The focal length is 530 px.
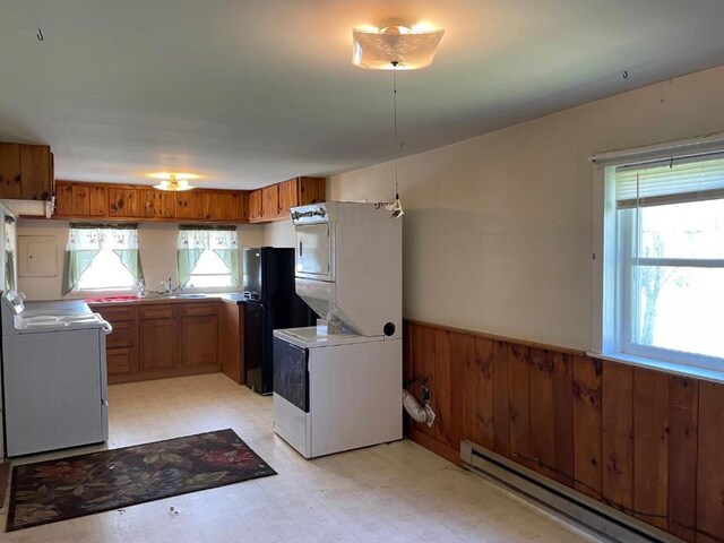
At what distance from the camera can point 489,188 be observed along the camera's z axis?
11.1ft

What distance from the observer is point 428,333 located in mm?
3893

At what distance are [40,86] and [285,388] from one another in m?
2.47

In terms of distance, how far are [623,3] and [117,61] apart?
1787 millimetres

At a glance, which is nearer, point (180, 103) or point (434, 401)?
point (180, 103)

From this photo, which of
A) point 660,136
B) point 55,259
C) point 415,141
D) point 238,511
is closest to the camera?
point 660,136

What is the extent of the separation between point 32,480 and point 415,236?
3.06 meters

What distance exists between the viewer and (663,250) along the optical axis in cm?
247

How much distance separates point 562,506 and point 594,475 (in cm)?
24

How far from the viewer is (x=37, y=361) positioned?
12.3 feet

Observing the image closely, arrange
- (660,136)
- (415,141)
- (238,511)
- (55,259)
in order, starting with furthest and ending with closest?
(55,259), (415,141), (238,511), (660,136)

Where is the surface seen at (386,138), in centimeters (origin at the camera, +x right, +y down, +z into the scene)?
(16, -88, 350)

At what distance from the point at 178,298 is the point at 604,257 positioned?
16.0 feet

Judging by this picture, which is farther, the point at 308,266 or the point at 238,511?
the point at 308,266

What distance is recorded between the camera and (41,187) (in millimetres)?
3527

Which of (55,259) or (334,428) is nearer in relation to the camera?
(334,428)

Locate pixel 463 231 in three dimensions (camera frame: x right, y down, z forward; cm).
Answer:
(69, -27, 361)

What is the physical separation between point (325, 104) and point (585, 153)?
1357 millimetres

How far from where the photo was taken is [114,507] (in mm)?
2947

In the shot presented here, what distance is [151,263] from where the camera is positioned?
646cm

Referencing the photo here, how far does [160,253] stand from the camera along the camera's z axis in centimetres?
650

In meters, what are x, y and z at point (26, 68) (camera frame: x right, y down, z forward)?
(-1.34, -0.81, 2.11)

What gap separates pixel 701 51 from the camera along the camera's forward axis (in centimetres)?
197
